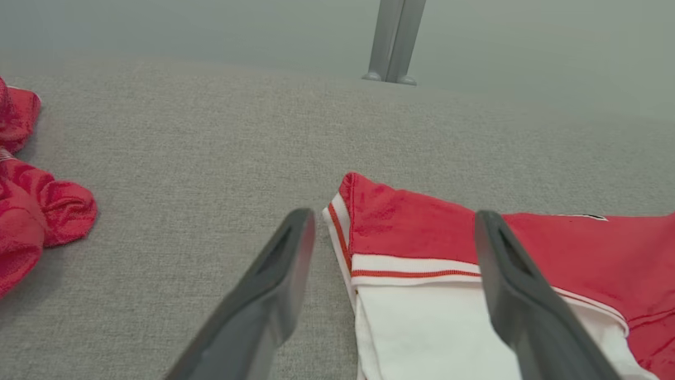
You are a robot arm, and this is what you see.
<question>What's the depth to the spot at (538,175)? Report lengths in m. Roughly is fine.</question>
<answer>0.35 m.</answer>
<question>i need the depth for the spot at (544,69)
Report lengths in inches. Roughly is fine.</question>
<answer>31 in.</answer>
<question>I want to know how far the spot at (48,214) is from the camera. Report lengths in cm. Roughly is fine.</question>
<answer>24 cm.</answer>
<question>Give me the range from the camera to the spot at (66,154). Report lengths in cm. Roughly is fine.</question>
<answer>30 cm.</answer>
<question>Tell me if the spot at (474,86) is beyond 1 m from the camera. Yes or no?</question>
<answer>No.</answer>
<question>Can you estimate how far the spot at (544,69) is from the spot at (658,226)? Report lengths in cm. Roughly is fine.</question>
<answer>60 cm.</answer>
